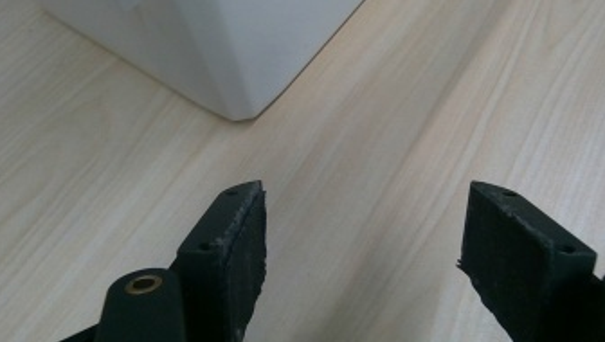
Comparing how far the white tub at (x=222, y=29) and the point at (x=11, y=123) are from the camera, the nearer is the white tub at (x=222, y=29).
The distance from the camera to the point at (x=22, y=8) is twenty-four centimetres.
From where the picture was taken, the point at (x=53, y=27) is about twenty-three centimetres away.
